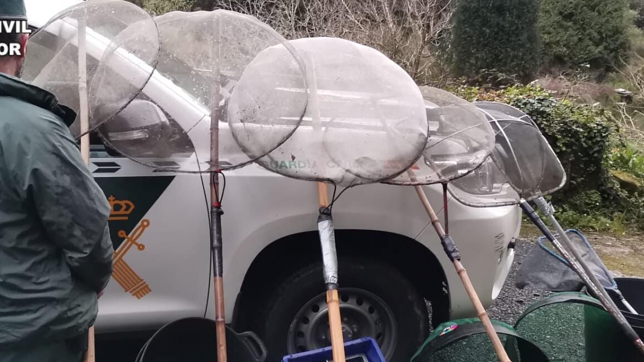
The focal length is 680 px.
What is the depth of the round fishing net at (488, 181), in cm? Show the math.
Opposite edges: (453, 198), (501, 168)
Real span ~ 29.5 cm
Apparent span = sqrt((501 - 453)**2 + (198 - 168)**2) = 57 px
Distance from the camera = focal length * real span / apparent span = 680 * 29.5 / 57 = 351.9 cm
